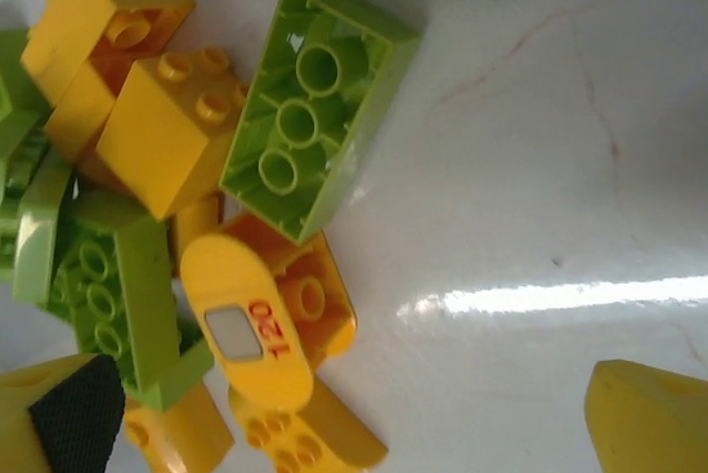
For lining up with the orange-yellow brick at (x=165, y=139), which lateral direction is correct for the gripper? left
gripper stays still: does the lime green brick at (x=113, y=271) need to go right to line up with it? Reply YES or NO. YES.
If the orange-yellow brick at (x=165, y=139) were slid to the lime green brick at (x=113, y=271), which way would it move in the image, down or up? down
